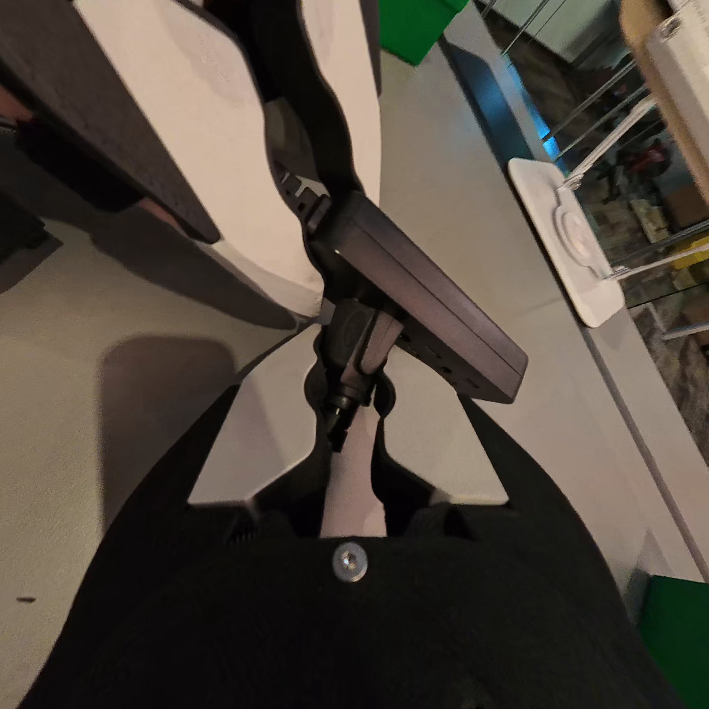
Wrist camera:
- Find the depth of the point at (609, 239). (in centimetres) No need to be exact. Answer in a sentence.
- The point at (609, 239) sits 294 cm from the camera.
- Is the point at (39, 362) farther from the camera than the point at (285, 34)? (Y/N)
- Y
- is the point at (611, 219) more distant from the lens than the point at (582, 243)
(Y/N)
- Y
